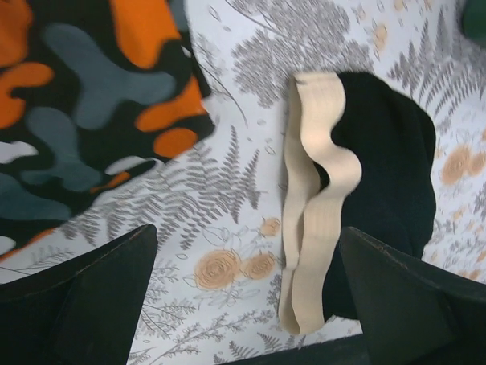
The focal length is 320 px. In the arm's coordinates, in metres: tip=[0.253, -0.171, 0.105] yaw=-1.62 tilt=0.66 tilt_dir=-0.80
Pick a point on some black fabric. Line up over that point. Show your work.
Black fabric: at (382, 126)
Going straight down, the gripper lands at: (190, 176)
Error right in the image ≈ 0.158 m
Error up in the image ≈ 0.026 m
Image right, in the arm's axes = (cos(yaw), sin(yaw)) = (cos(-1.62), sin(-1.62)) = (-0.049, -0.999)
Image up, in the arm's axes = (-sin(yaw), cos(yaw)) = (0.999, -0.049)
Move = error right * image right + error up * image up = 0.158 * (-0.049, -0.999) + 0.026 * (0.999, -0.049) = (0.018, -0.159) m
Goal = tip + move = (0.253, -0.171) + (0.018, -0.159) = (0.271, -0.330) m
Distance to move = sqrt(0.018^2 + (-0.159)^2) = 0.160 m
Lined up before the move (within 0.02 m)? 0.160 >= 0.02, so no
